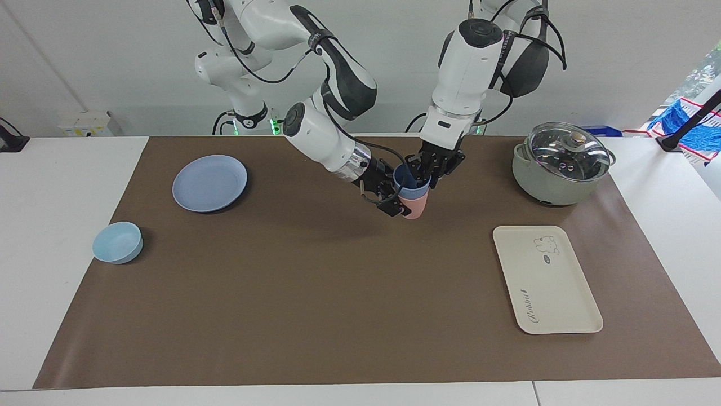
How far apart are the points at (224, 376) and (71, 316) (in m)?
0.428
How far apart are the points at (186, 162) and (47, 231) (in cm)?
41.8
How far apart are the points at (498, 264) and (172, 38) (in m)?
1.643
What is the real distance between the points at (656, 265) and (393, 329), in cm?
77.3
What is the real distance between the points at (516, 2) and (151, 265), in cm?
107.7
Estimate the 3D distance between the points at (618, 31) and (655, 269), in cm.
124.8
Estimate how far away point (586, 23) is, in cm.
159.7
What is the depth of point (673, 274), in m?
0.961
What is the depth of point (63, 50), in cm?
157.1
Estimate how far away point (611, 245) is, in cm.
100.7
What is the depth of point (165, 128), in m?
1.972
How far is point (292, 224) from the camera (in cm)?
102.4
